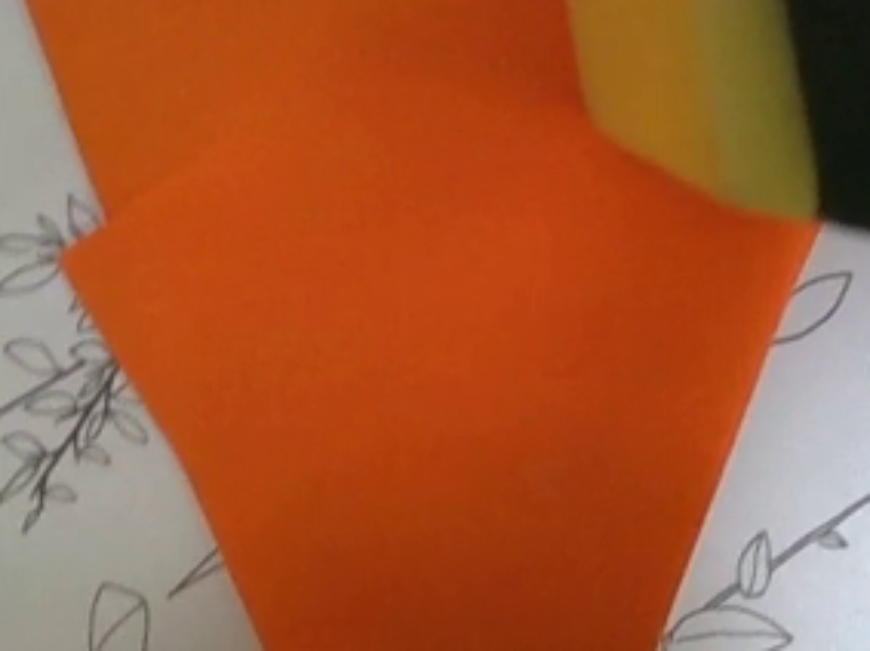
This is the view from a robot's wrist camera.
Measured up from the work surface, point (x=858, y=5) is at 68 mm.
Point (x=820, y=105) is 66 mm above the work surface.
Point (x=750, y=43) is 64 mm above the work surface.
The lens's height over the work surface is 116 mm.
